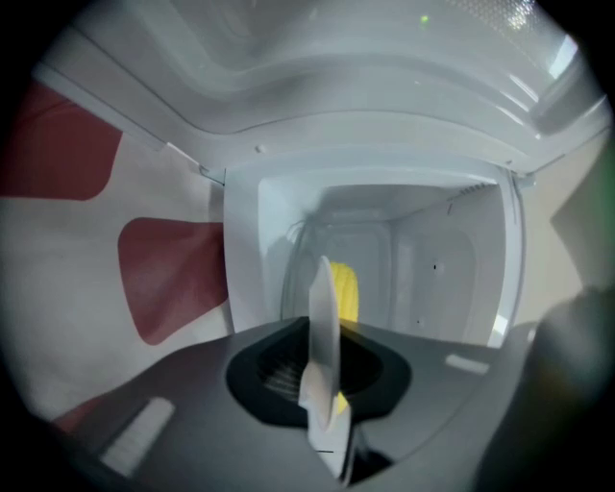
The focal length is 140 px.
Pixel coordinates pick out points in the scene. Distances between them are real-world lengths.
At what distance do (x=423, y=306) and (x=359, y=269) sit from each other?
6.37 inches

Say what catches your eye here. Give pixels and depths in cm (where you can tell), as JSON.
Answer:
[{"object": "white plate", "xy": [321, 327], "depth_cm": 9.1}, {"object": "yellow corn", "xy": [344, 294]}]

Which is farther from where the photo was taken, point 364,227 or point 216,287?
point 364,227

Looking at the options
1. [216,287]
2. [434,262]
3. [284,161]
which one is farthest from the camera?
[434,262]

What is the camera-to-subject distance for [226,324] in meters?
0.099

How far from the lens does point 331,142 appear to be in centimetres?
6.1

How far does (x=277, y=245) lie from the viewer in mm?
108

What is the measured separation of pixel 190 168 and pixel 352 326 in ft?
0.451

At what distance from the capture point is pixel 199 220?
0.082m

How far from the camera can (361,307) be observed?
34.1 cm

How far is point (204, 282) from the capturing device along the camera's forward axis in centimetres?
8.5

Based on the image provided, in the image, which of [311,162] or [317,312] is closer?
[311,162]

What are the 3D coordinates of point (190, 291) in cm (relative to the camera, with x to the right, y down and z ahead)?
(-7.5, 2.8, 7.3)

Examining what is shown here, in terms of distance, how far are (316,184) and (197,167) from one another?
76 millimetres

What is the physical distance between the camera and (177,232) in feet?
0.218

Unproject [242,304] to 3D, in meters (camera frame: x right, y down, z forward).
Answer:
(-0.046, 0.040, 0.090)

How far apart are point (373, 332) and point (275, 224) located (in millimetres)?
96

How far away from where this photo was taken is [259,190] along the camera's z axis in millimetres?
84
